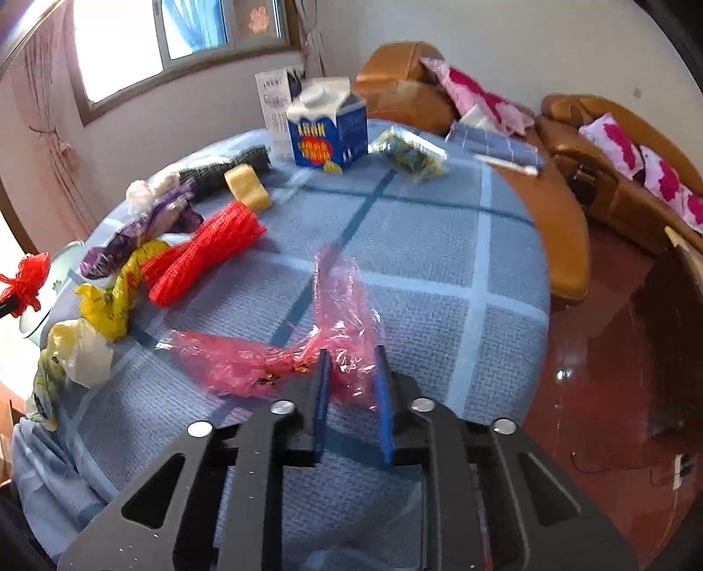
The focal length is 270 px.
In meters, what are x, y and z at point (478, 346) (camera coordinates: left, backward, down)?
(-0.072, -0.135, 0.032)

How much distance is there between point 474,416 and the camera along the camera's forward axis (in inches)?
4.35

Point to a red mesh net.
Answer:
[207, 255]

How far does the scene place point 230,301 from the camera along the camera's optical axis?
0.182 metres

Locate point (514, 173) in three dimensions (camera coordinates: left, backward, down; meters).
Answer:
(-0.569, -0.740, -0.393)

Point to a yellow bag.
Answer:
(110,299)

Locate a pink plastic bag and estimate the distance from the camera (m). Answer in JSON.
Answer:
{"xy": [308, 347], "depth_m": 0.135}

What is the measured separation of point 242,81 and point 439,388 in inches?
82.73

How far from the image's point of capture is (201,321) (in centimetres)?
17.1

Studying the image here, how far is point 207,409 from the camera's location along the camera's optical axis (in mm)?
125

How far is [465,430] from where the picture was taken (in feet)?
0.226

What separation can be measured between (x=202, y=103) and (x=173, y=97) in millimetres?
223

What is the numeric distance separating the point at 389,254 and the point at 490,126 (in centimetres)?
120.7

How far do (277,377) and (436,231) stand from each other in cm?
15.9

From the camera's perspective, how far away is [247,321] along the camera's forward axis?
0.553 feet

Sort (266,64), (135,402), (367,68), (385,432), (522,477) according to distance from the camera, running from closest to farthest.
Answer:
(522,477) < (385,432) < (135,402) < (367,68) < (266,64)

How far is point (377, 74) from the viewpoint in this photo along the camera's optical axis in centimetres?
97.7

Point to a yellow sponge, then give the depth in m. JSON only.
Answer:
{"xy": [248, 187], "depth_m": 0.258}

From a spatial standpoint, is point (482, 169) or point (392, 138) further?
point (392, 138)

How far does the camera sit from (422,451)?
0.063 metres

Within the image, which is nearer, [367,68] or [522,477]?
[522,477]
